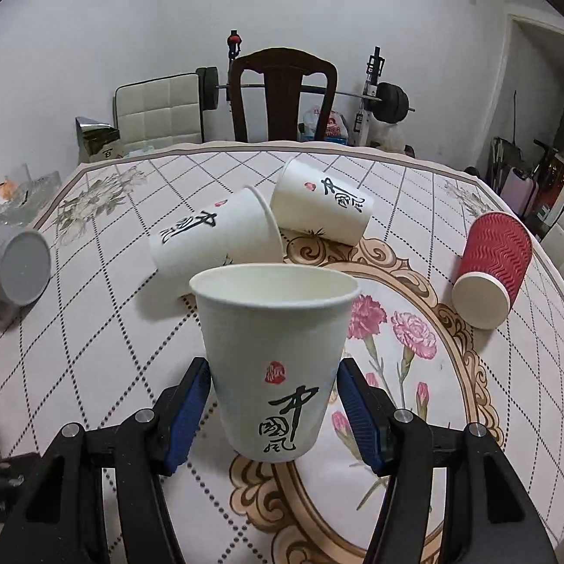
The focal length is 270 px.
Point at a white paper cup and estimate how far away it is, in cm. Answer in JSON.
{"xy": [237, 230], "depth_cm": 17.7}
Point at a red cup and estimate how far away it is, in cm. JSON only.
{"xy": [497, 253], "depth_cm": 17.4}
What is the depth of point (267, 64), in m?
0.714
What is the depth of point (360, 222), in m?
0.222
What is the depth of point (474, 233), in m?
0.216
